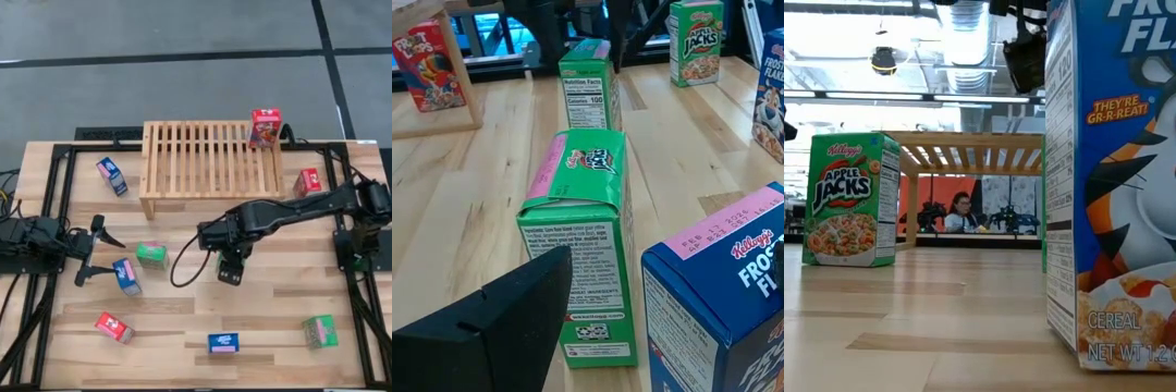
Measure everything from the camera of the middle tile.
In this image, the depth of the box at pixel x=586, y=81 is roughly 31.1 cm.
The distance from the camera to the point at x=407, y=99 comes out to 66.9 cm.
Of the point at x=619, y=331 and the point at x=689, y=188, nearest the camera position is the point at x=619, y=331.
